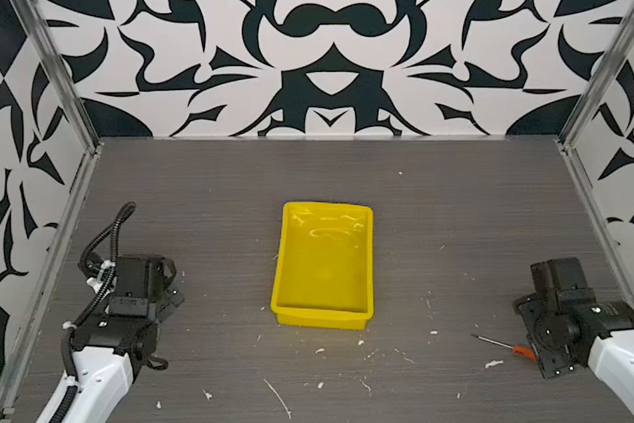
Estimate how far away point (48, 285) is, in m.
1.04
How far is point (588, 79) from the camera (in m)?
1.15
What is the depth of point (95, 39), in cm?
106.2
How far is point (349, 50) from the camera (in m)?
1.10
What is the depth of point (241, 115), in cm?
123.0
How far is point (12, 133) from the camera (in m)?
0.97
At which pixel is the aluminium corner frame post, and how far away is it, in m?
(56, 68), 1.094 m
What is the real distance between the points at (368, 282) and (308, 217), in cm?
23.0
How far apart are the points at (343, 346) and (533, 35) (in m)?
0.75
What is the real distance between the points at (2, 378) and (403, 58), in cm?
101.7
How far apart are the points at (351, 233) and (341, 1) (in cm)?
47.1
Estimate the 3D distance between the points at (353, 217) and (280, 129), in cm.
33.1
